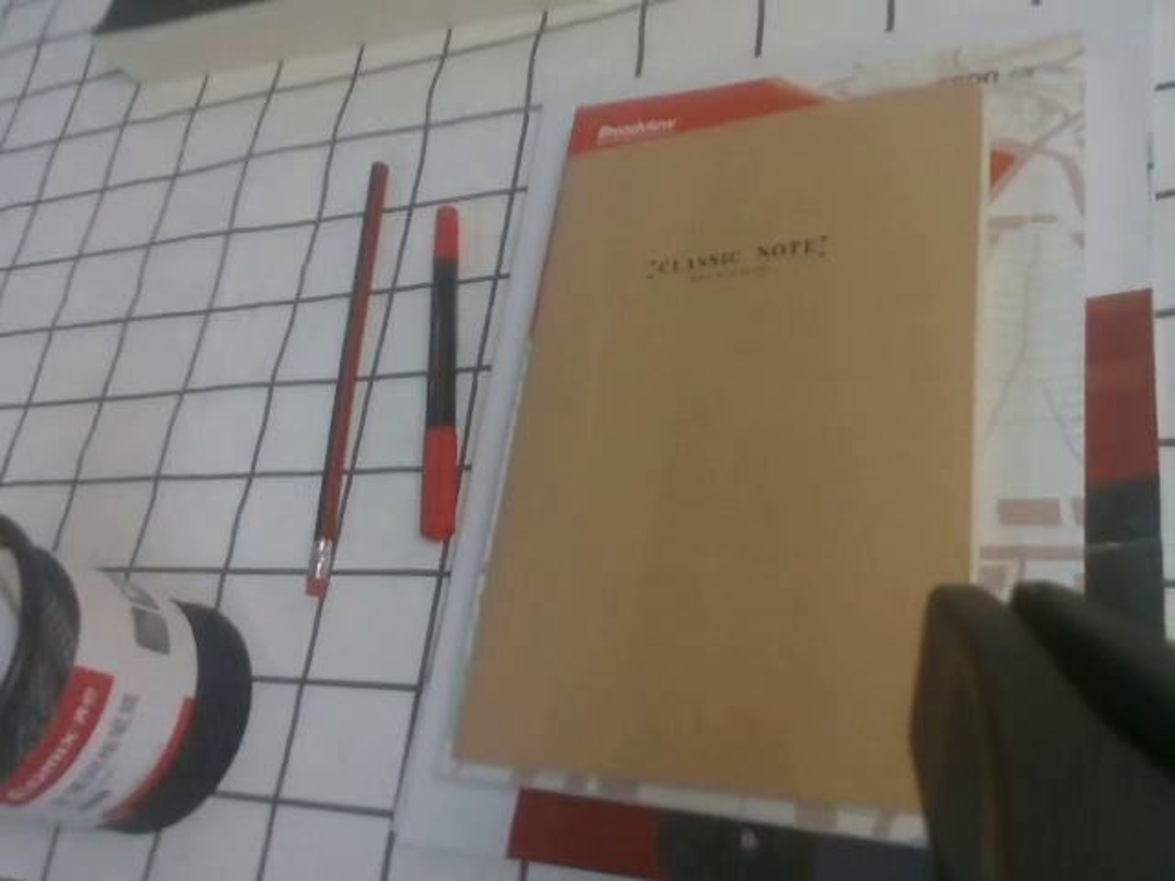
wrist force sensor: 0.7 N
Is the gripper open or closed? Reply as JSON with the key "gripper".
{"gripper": "closed"}
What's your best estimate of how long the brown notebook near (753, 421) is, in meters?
0.211 meters.
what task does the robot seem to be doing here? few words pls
Handling or tidying stationery
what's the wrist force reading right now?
The wrist force sensor reads 0.7 N.
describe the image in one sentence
A tan notebook marked "Classic Note" lies on top of some printed papers on a white cloth with a black grid, next to a pencil, a red and black pen and a Comix-labelled container on its side, with dark gripper fingers at the lower right.
